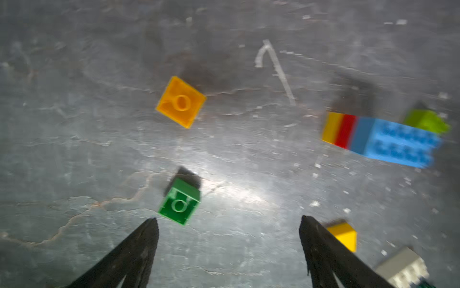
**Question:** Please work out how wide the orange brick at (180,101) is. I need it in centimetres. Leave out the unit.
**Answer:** 3.3

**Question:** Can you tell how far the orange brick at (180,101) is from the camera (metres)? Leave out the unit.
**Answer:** 0.142

